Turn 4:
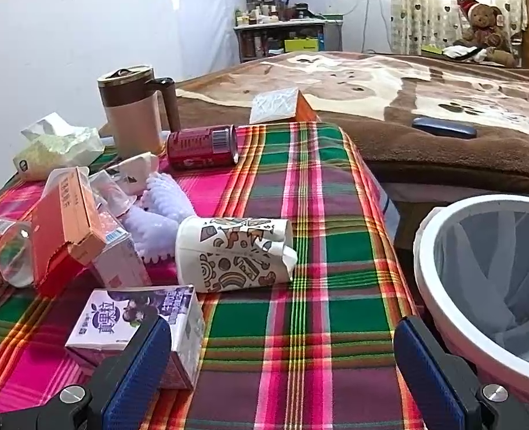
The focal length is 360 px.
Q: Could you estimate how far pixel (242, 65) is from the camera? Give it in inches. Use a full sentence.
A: Seen from the camera, pixel (242, 65) lies at a depth of 55.8 in.
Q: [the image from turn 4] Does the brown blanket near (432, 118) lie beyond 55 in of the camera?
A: no
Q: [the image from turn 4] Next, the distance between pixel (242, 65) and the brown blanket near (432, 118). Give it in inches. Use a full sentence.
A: The segment joining pixel (242, 65) and the brown blanket near (432, 118) has a length of 35.9 in.
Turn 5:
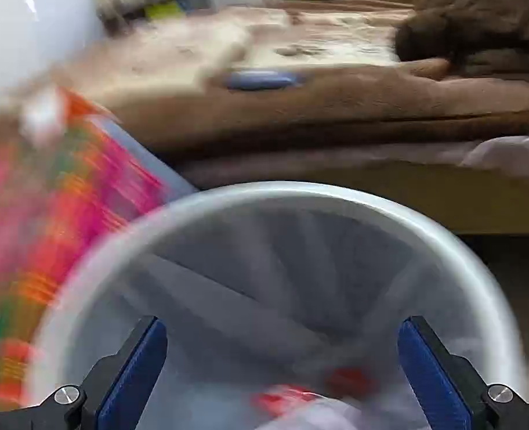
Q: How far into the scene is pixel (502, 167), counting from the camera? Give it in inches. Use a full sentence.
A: From the look of it, pixel (502, 167) is 18.1 in from the camera.
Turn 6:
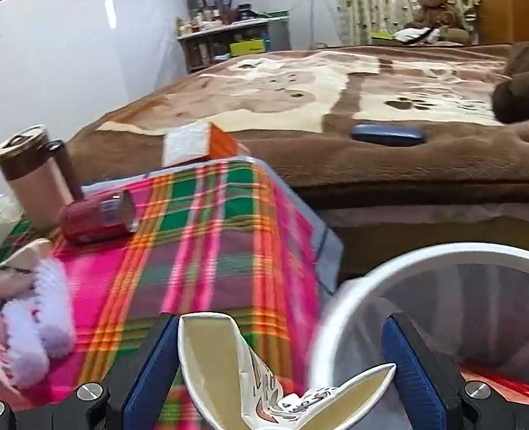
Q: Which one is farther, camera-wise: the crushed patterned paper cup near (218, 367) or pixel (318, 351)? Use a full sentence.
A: Seen from the camera, of the crushed patterned paper cup near (218, 367) and pixel (318, 351) the further one is pixel (318, 351).
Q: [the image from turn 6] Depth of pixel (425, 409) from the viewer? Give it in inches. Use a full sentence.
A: From where the picture was taken, pixel (425, 409) is about 2.9 in away.
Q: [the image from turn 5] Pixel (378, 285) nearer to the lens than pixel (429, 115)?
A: yes
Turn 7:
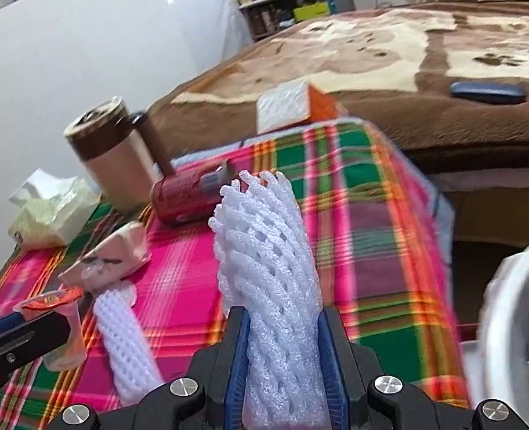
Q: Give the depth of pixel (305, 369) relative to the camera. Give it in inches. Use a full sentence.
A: Along the camera's viewing axis, pixel (305, 369) is 4.1 in out.
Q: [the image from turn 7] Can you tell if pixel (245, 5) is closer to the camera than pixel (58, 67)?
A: no
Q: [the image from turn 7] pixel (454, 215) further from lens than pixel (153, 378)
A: yes
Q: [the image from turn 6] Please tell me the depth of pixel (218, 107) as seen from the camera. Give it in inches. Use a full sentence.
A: From the lens, pixel (218, 107) is about 39.5 in away.
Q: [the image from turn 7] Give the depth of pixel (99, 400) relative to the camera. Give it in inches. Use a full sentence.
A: The z-distance from the camera to pixel (99, 400) is 8.6 in.
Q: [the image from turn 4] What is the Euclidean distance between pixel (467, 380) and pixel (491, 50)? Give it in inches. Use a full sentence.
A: Measured in 3D, the distance from pixel (467, 380) to pixel (491, 50) is 102.4 in.
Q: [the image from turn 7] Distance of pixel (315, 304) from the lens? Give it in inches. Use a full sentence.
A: The photo places pixel (315, 304) at a depth of 4.8 in.
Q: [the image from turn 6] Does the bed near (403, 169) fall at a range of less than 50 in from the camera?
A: yes
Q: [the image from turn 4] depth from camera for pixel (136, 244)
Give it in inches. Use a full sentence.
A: Measured from the camera, pixel (136, 244) is 10.2 in away.
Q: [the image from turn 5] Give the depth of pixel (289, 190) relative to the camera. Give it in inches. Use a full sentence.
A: Looking through the camera, pixel (289, 190) is about 10.0 in away.
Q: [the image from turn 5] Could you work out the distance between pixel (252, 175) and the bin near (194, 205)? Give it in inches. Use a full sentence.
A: The 3D distance between pixel (252, 175) and the bin near (194, 205) comes to 11.6 in.
